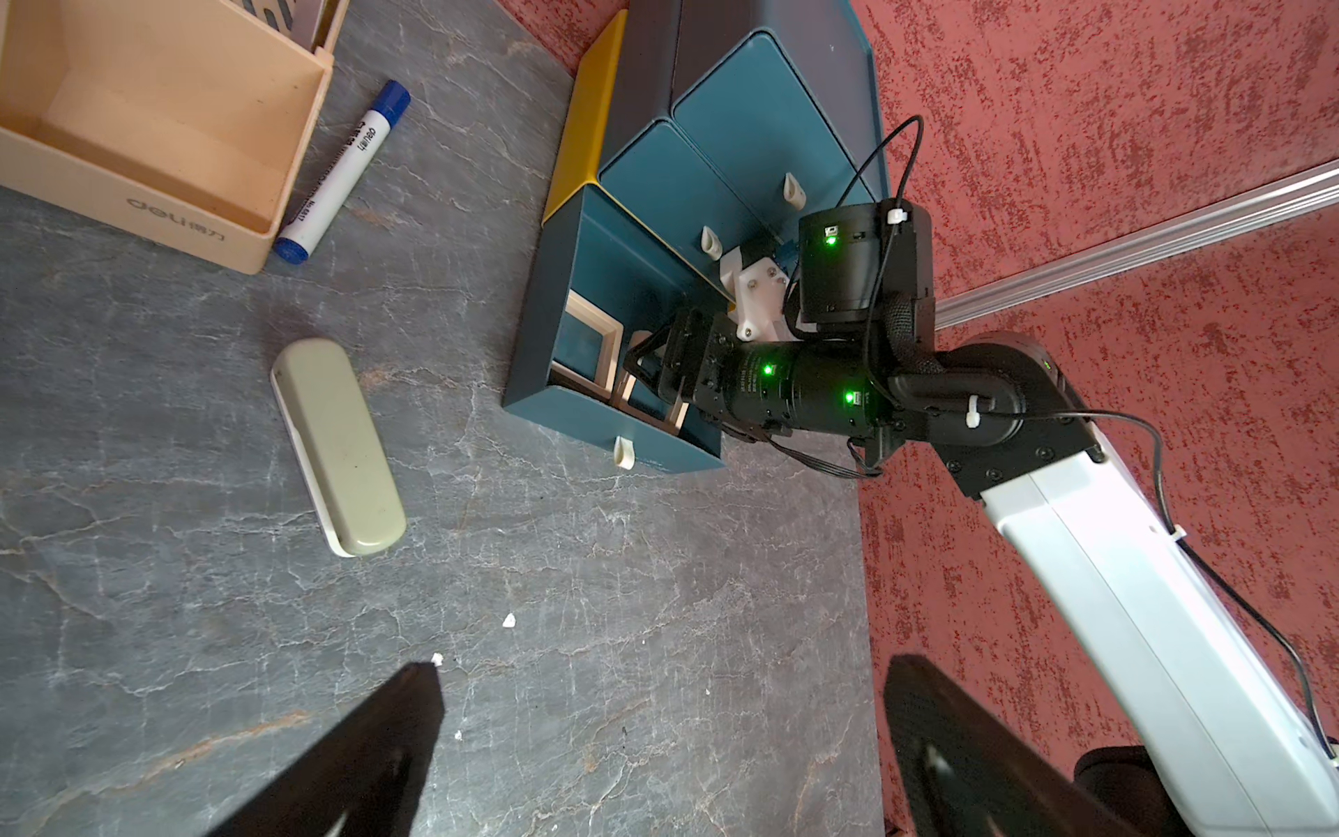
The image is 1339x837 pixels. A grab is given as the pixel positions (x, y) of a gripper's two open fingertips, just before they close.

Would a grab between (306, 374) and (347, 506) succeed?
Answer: No

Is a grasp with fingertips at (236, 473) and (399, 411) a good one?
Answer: Yes

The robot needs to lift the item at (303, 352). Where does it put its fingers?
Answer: [[249, 472], [400, 437]]

